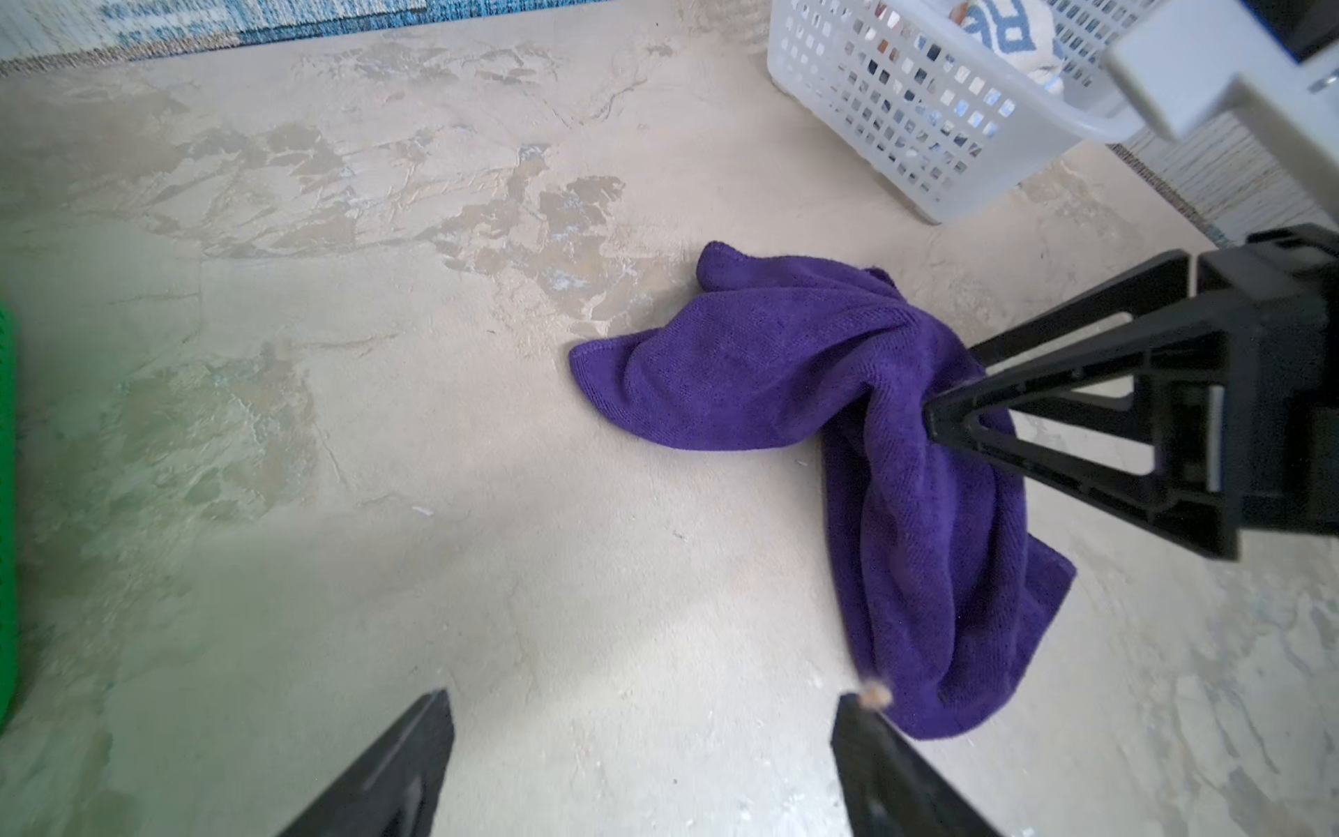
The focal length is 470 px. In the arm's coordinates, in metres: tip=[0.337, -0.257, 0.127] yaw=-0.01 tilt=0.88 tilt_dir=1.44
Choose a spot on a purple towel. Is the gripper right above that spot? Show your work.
Purple towel: at (802, 350)
Where the gripper would land: (598, 646)
Error right in the picture ≈ 0.080 m
Error up in the picture ≈ 0.109 m
Picture right, in the arm's axes = (cos(yaw), sin(yaw)) = (cos(-0.01), sin(-0.01)) = (1.000, -0.010)
Picture up, in the arm's axes = (-sin(yaw), cos(yaw)) = (0.010, 1.000)
Move = error right × picture right + error up × picture up = 0.080 × (1.000, -0.010) + 0.109 × (0.010, 1.000) = (0.081, 0.108) m
New position = tip + move = (0.337, -0.257) + (0.081, 0.108) = (0.418, -0.149) m
Length of the move = √(0.081² + 0.108²) = 0.135 m
Lined up (within 0.02 m)? 0.135 ≥ 0.02, so no
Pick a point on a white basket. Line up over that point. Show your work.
White basket: at (955, 126)
Where the gripper would land: (598, 646)
Error right in the picture ≈ 0.207 m
Error up in the picture ≈ 0.270 m
Picture right, in the arm's axes = (cos(yaw), sin(yaw)) = (cos(-0.01), sin(-0.01)) = (1.000, -0.010)
Picture up, in the arm's axes = (-sin(yaw), cos(yaw)) = (0.010, 1.000)
Move = error right × picture right + error up × picture up = 0.207 × (1.000, -0.010) + 0.270 × (0.010, 1.000) = (0.210, 0.268) m
New position = tip + move = (0.337, -0.257) + (0.210, 0.268) = (0.547, 0.011) m
Length of the move = √(0.210² + 0.268²) = 0.340 m
Lined up before the move (within 0.02 m)? 0.340 ≥ 0.02, so no
